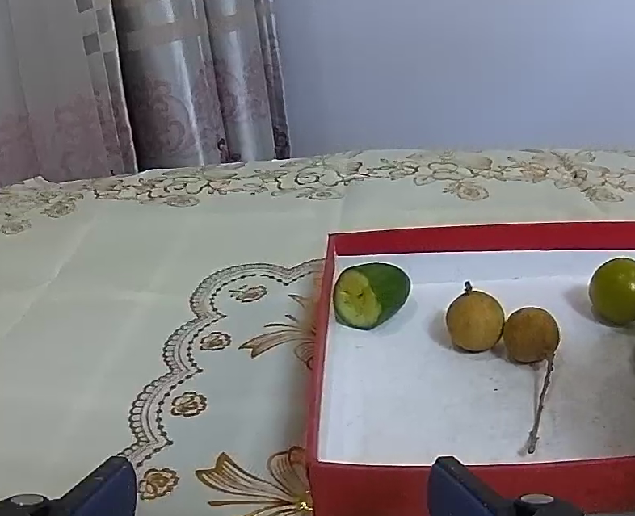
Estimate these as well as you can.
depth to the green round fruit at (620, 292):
286 mm
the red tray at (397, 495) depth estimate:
192 mm
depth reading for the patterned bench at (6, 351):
329 mm
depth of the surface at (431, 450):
234 mm
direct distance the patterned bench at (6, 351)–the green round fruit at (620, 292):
350 mm
